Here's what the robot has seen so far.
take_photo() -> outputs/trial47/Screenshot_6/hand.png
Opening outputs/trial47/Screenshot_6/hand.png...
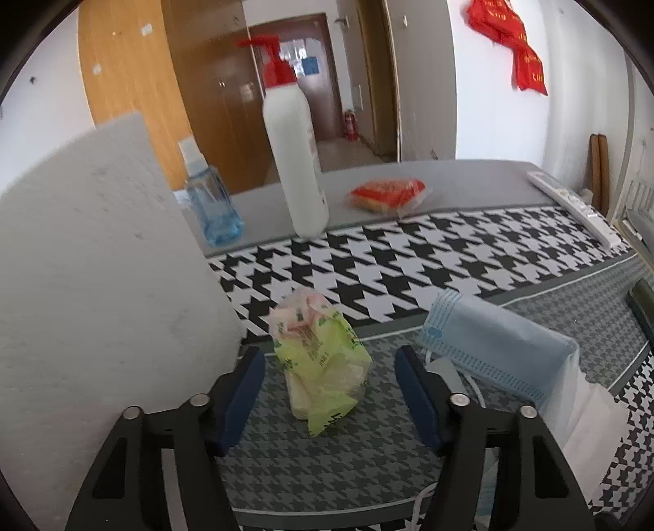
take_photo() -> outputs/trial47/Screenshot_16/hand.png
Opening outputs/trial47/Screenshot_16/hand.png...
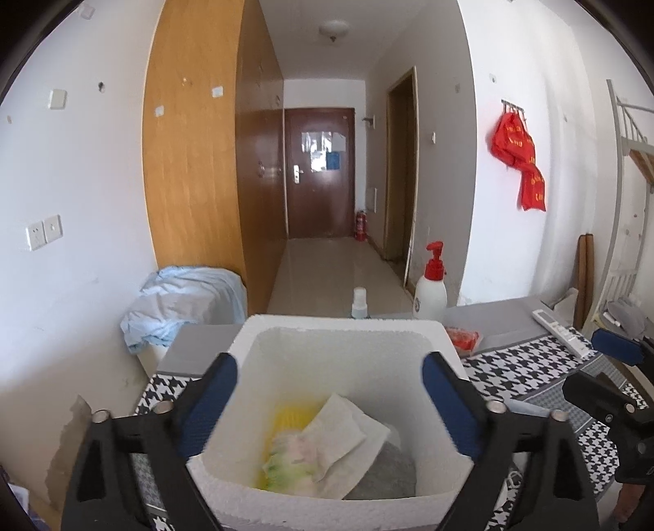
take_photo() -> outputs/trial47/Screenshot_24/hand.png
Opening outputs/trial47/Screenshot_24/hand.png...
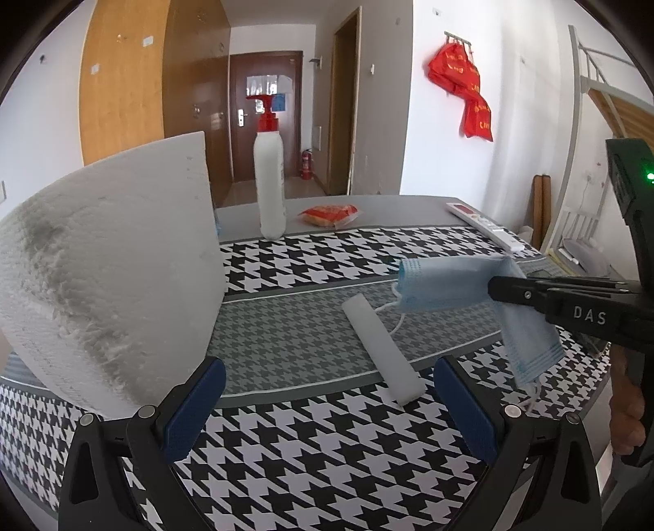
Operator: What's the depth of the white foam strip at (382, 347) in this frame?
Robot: 187 millimetres
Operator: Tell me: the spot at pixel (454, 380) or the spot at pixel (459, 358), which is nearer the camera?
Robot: the spot at pixel (454, 380)
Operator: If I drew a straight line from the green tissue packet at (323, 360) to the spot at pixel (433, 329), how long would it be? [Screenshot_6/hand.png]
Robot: 63 millimetres
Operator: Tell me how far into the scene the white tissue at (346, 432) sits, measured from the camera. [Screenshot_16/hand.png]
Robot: 199 millimetres
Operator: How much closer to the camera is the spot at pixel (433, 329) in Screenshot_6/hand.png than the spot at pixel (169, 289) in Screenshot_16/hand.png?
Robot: 999 millimetres
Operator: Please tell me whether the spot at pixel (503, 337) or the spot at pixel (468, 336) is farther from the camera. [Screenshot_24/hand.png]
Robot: the spot at pixel (468, 336)
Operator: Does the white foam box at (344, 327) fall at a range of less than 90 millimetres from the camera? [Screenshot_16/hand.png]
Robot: no
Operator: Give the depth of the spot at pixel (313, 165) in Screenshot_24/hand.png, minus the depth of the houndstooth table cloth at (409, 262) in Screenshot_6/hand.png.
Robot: 3103 millimetres
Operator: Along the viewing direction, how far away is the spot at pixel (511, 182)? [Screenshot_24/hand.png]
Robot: 1431 millimetres
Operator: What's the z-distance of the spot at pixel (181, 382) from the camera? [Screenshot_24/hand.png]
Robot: 134 millimetres
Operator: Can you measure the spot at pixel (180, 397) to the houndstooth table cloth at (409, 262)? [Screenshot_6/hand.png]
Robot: 189 millimetres
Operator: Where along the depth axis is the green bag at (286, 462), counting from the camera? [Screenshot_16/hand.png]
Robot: 178 millimetres
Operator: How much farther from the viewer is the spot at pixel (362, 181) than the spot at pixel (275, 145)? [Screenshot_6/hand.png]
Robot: 142 millimetres
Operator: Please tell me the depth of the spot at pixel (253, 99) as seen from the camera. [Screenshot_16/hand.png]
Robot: 1289 millimetres
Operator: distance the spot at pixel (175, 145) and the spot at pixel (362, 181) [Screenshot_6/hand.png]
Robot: 1168 millimetres
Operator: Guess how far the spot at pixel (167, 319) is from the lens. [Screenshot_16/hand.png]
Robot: 914 millimetres
